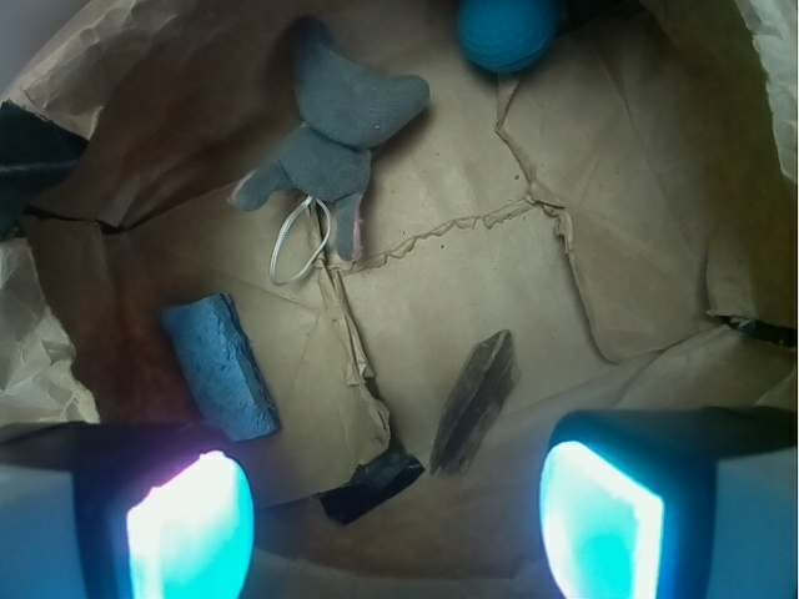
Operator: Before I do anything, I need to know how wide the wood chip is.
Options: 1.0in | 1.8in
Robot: 1.0in
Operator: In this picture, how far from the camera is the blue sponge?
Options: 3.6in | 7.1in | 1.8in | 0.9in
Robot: 7.1in
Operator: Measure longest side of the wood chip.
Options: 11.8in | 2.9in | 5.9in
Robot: 2.9in
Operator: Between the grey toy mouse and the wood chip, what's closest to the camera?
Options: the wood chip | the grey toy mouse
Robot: the grey toy mouse
